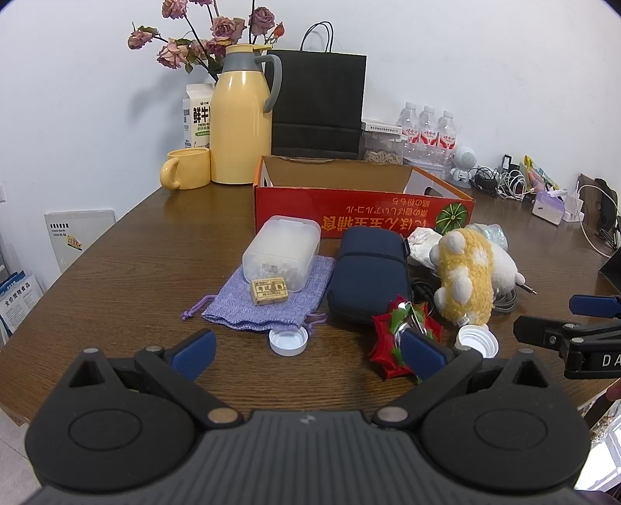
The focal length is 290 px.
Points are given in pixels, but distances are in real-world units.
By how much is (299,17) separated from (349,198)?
657 mm

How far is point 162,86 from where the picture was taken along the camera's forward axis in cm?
68.4

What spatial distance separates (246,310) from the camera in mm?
247

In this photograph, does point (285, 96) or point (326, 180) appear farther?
point (285, 96)

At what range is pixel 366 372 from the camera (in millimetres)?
203

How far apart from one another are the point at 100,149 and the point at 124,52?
1.134 ft

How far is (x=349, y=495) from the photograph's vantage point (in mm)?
37

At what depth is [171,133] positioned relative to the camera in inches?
29.93

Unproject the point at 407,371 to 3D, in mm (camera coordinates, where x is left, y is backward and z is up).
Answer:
(-71, -190, -80)

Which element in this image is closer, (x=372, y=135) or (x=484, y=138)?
(x=372, y=135)

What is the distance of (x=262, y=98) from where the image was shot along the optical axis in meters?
0.525

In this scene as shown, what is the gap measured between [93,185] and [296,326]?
1.020m

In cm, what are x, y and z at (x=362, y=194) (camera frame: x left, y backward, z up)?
(-7.0, -36.2, 8.4)

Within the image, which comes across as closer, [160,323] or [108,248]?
[160,323]

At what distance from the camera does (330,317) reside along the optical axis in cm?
25.4

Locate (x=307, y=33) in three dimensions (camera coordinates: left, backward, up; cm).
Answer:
(0.2, -62.7, 62.7)

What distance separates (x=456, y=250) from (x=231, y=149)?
48.3 centimetres

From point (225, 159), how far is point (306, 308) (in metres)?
0.441

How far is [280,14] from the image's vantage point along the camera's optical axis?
23.57 inches

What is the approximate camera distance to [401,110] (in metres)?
0.751

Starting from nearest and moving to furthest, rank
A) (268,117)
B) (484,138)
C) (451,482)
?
(451,482)
(268,117)
(484,138)

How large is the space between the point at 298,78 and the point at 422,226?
49.5 centimetres

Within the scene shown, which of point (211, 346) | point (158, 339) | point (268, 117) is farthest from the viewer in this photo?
point (268, 117)
